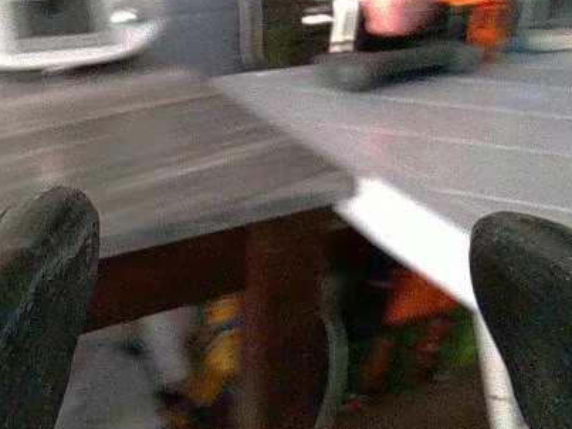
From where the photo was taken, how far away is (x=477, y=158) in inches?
17.61

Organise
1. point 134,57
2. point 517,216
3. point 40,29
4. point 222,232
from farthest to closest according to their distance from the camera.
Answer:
point 134,57 → point 40,29 → point 222,232 → point 517,216

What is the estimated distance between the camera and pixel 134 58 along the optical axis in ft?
2.38

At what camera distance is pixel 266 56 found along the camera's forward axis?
869mm

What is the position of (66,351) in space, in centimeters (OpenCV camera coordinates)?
(-3.2, 2.0, 8.4)

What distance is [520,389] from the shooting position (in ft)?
0.29

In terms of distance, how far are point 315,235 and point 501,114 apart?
23.7 cm

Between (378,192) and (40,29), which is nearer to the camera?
(378,192)

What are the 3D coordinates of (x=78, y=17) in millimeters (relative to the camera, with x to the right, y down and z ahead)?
(-242, -230, 648)

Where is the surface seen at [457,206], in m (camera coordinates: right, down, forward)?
(0.109, -0.005, 0.377)

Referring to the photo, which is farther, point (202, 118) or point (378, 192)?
point (202, 118)

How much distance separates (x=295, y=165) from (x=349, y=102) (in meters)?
0.17

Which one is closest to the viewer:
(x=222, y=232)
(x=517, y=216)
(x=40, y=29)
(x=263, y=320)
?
(x=517, y=216)

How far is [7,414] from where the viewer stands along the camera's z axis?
6.5 cm

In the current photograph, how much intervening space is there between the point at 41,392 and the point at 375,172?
14.54 inches

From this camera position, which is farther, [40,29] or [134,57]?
[134,57]

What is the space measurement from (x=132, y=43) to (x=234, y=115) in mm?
219

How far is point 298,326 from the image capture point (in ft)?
1.58

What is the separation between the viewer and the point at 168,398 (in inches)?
36.88

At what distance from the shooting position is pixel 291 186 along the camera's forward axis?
399 mm

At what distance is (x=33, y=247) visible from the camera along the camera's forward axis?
0.07 m

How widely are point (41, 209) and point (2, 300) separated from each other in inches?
0.95

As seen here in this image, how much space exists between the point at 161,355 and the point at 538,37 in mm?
738
